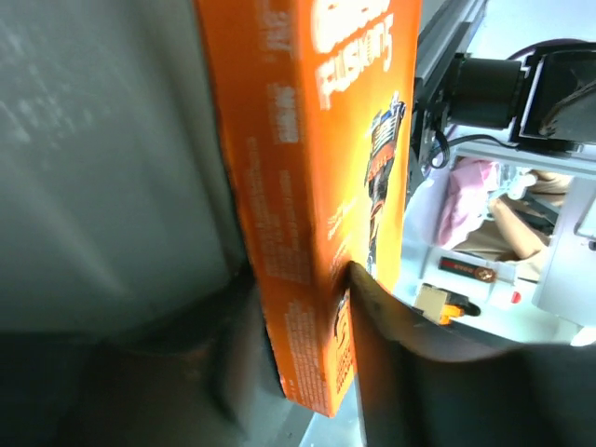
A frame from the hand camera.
farther from camera: the spot at x=272, y=76 or the spot at x=372, y=178?
1: the spot at x=272, y=76
2: the spot at x=372, y=178
Answer: 2
I want the one farther from the camera, the spot at x=350, y=340 or the spot at x=227, y=155.
1: the spot at x=227, y=155
2: the spot at x=350, y=340
Answer: 2
i need the depth for the spot at x=266, y=413
1: 35.9 cm
2: 16.4 cm
Answer: 2
